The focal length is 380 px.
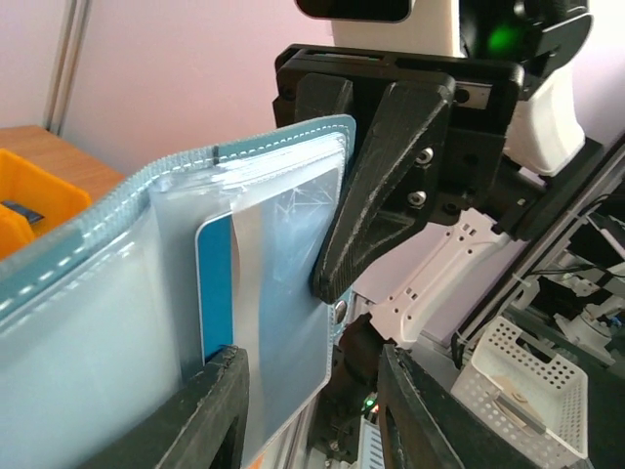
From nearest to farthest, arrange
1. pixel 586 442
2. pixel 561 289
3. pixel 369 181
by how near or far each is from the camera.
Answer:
pixel 369 181, pixel 586 442, pixel 561 289

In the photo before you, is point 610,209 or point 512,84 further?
point 610,209

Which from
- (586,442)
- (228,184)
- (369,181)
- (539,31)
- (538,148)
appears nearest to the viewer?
(228,184)

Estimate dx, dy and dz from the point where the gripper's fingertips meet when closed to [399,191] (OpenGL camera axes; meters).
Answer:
(0.036, 0.050, -0.059)

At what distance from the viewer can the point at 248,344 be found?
96 mm

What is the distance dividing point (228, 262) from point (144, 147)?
835 mm

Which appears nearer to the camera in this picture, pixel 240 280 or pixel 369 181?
pixel 240 280

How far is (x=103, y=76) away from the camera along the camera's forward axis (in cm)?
78.0

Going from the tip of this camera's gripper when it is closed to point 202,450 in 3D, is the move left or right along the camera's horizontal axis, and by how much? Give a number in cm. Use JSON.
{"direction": "left", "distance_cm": 1.9}

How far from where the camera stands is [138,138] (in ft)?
2.672

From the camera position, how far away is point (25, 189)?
0.564 meters

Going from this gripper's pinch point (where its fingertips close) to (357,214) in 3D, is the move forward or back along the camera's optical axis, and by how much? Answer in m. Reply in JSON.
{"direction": "forward", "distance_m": 0.023}

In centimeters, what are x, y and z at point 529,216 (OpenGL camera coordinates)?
(24.8, 1.7, -42.7)

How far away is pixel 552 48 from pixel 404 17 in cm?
13.0

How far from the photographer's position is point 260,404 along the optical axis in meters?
0.108

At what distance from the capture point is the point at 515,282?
756mm

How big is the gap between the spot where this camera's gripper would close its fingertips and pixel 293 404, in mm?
36

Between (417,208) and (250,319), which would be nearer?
(250,319)

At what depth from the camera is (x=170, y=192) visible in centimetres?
6.8

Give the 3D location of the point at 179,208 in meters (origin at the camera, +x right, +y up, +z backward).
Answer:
(-0.024, 0.004, -0.069)

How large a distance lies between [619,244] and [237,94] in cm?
71.8

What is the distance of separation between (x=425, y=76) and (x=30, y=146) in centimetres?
83.3

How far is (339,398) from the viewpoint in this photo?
0.530 m

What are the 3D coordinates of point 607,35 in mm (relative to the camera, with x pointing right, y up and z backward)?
(460, 302, -586)

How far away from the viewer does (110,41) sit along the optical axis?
2.464 ft

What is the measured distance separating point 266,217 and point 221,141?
2.434 ft

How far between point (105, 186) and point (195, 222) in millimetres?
771
